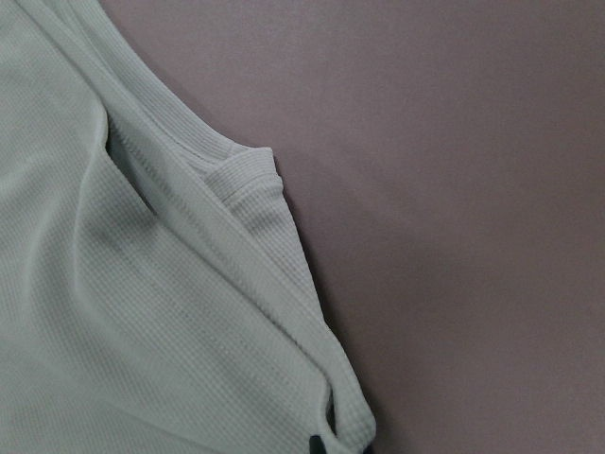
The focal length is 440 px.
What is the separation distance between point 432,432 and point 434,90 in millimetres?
158

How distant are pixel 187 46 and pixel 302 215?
0.107 m

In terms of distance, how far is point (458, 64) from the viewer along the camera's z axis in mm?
203

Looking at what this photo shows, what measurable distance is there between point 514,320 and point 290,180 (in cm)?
12.1

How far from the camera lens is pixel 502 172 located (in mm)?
198

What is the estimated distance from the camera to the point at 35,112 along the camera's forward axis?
234mm

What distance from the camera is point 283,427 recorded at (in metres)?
0.174

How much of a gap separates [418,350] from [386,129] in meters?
0.104

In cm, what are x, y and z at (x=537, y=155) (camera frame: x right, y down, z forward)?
(10.5, -3.1, 19.6)

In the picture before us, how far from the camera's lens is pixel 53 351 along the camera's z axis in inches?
8.21

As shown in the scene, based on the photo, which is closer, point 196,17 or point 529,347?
point 529,347

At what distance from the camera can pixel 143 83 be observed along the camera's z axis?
22.3 cm

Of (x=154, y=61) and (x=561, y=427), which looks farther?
(x=154, y=61)

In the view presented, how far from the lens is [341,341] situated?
207 mm

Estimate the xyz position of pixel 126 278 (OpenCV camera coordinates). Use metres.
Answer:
(-0.082, 0.024, 0.202)

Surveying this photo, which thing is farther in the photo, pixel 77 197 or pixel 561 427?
pixel 77 197

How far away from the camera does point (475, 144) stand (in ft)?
0.658

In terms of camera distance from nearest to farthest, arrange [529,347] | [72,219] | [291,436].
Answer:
[291,436] → [529,347] → [72,219]

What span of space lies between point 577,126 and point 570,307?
8.0 cm

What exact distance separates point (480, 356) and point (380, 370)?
0.148 feet

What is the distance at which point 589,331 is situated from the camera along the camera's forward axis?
189 millimetres

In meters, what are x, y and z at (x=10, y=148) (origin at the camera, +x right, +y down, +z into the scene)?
(-0.158, -0.041, 0.236)

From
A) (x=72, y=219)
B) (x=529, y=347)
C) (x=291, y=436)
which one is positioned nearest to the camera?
(x=291, y=436)
